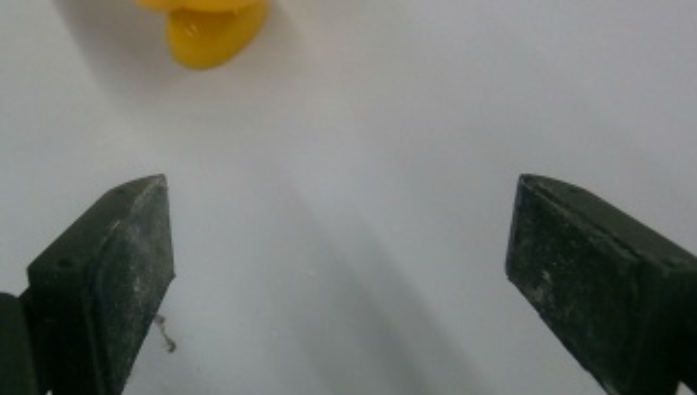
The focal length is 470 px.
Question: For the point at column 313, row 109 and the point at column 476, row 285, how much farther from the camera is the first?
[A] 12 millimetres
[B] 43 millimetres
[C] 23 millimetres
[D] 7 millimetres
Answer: C

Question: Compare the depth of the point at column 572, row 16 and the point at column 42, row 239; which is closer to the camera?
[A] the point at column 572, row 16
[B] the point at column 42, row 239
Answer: B

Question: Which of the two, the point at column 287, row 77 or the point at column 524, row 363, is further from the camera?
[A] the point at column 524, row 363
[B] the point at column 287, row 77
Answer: B

